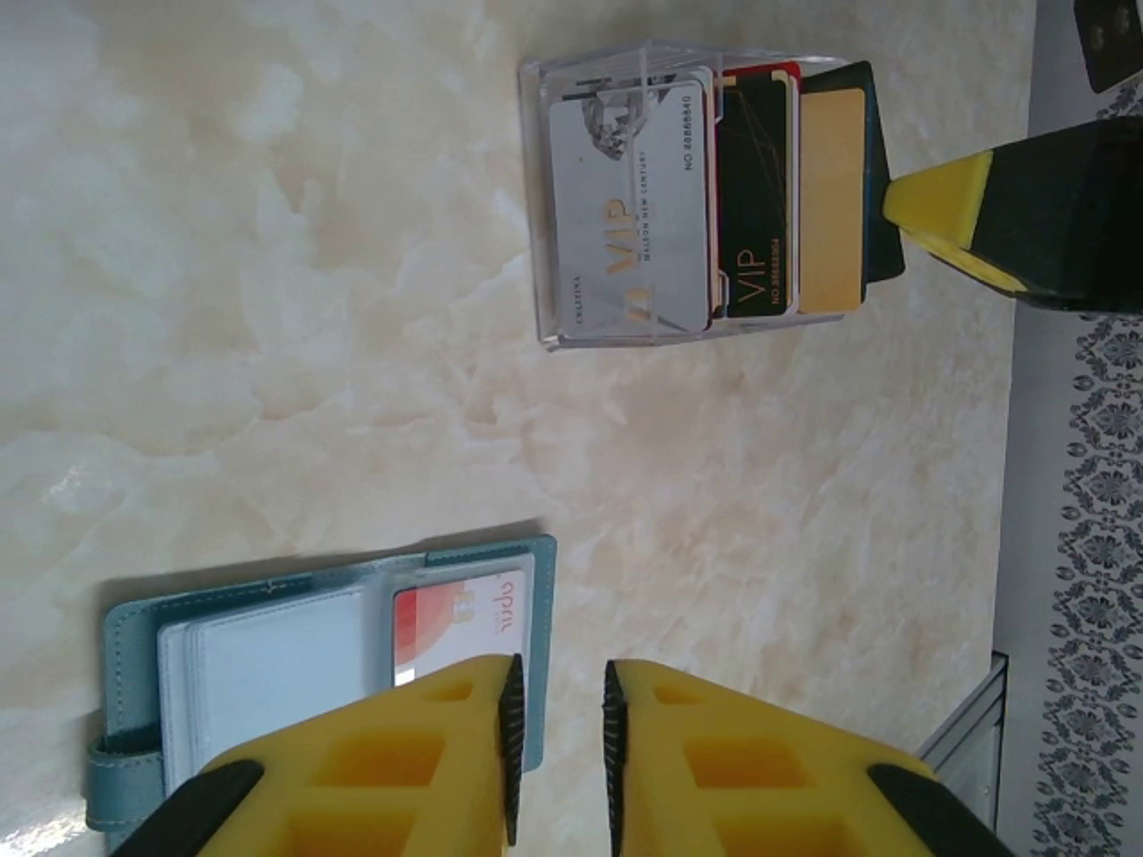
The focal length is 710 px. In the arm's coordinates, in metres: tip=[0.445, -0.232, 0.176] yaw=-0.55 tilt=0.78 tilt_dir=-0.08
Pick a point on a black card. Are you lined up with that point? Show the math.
Black card: at (752, 133)
Going straight down, the gripper lands at: (222, 494)
Gap right in the image: about 0.173 m
Gap up in the image: about 0.124 m
Image right, in the arm's axes = (cos(yaw), sin(yaw)) = (cos(-0.55), sin(-0.55)) = (0.853, -0.523)
Image up, in the arm's axes = (-sin(yaw), cos(yaw)) = (0.523, 0.853)
Move = gap right * image right + gap up * image up = 0.173 * (0.853, -0.523) + 0.124 * (0.523, 0.853) = (0.212, 0.015) m
New position = tip + move = (0.445, -0.232) + (0.212, 0.015) = (0.657, -0.217) m
Distance to move = sqrt(0.212^2 + 0.015^2) = 0.213 m
Lined up (within 0.02 m)? 0.213 >= 0.02, so no
